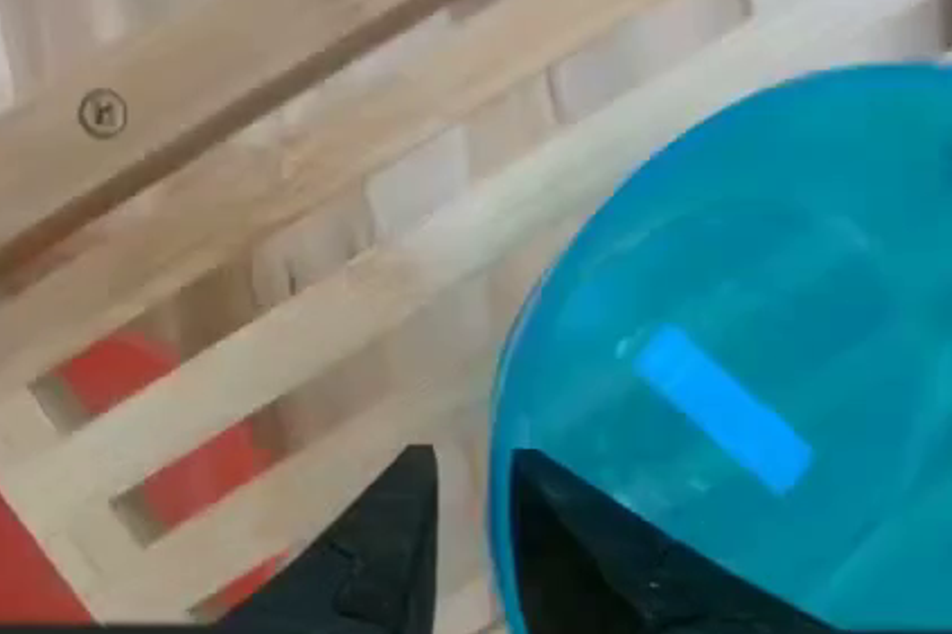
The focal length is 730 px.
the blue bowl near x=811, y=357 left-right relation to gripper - right
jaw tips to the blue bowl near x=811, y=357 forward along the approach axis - 2.9 cm
